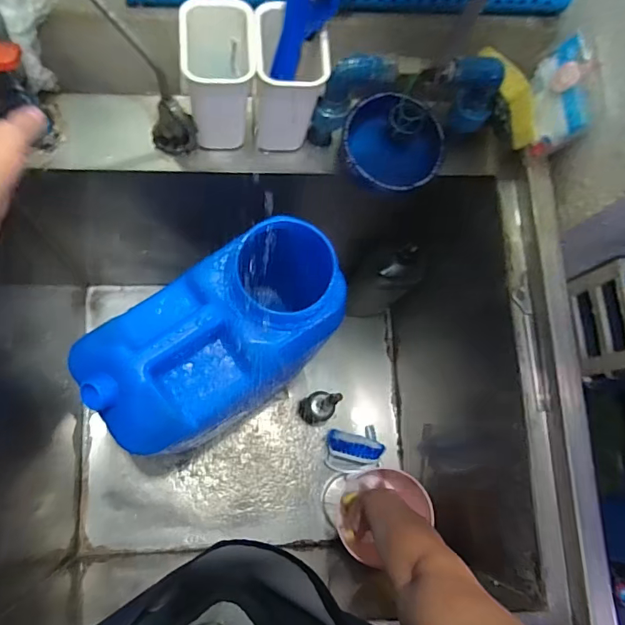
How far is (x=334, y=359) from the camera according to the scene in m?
0.94

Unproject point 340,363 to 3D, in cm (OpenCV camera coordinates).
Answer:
(5.3, 11.2, 94.4)

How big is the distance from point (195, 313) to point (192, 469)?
44.8 cm

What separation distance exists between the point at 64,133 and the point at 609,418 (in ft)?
3.01

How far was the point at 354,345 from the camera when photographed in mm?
951

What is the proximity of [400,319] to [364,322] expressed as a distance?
7.4 centimetres

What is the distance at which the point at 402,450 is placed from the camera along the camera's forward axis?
86.7 cm

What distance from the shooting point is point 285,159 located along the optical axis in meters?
0.59

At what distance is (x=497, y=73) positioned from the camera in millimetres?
538

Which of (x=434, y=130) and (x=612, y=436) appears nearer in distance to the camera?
(x=434, y=130)

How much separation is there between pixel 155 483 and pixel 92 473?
0.12 metres

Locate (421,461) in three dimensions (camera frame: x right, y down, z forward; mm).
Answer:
(208, 295, 875)

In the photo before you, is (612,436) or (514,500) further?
(612,436)

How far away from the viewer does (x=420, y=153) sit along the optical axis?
2.035 feet

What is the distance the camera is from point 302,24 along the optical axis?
0.49 metres

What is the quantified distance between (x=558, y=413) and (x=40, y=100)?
69.0 centimetres

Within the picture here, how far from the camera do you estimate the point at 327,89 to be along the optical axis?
516 millimetres

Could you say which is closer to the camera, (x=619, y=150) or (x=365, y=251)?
(x=619, y=150)

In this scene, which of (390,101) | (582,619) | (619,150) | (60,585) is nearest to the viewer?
(582,619)

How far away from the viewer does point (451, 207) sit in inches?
29.30

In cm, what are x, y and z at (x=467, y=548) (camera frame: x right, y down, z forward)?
(23.4, 36.4, 67.7)

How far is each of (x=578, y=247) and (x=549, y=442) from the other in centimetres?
28.6

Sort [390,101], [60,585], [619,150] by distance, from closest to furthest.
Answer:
1. [619,150]
2. [390,101]
3. [60,585]
